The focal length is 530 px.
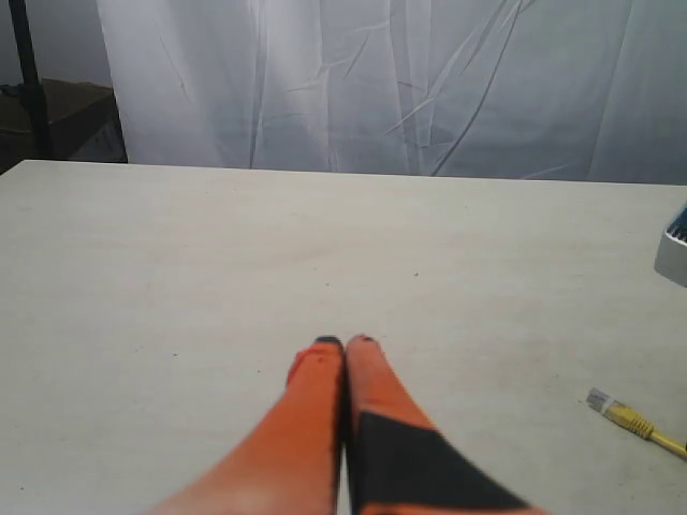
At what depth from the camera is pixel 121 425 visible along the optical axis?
329 mm

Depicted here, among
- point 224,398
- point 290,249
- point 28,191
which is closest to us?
point 224,398

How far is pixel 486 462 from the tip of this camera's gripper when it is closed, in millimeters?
236

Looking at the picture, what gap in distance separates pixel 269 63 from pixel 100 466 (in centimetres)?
58.0

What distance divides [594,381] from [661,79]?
0.555m

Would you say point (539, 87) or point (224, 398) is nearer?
point (224, 398)

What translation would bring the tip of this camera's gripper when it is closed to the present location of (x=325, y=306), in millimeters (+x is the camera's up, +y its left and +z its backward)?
(-28, 15, -319)

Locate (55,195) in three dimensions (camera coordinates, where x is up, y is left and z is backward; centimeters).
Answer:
(4.3, 32.1, -59.9)

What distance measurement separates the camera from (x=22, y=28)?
0.712 metres

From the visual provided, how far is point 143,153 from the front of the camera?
80.5cm

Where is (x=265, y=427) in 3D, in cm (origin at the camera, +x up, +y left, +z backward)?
(-2.9, 1.1, -7.9)

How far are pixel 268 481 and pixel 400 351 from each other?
0.339 meters

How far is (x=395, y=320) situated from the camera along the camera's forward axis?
42.7 cm

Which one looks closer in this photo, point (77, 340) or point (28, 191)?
point (77, 340)

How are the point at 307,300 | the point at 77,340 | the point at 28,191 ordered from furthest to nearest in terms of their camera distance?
the point at 28,191, the point at 307,300, the point at 77,340

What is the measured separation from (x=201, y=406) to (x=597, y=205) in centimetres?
50.4

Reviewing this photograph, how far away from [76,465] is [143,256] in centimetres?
22.3

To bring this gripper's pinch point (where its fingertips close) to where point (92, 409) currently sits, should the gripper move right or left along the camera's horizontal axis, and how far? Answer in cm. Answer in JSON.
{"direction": "left", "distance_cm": 16.0}

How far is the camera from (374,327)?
41.8 centimetres

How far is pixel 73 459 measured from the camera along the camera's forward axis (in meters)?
0.307

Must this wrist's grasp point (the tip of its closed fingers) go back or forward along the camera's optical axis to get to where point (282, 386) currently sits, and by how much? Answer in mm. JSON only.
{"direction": "forward", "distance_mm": 241}

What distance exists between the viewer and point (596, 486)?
304 mm

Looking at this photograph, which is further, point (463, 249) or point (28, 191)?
point (28, 191)

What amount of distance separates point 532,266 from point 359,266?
0.166 meters

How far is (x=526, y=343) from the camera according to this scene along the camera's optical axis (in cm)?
40.8

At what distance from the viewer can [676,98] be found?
0.754 metres

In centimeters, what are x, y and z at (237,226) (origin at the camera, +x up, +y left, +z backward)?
(0.7, 10.8, -55.0)
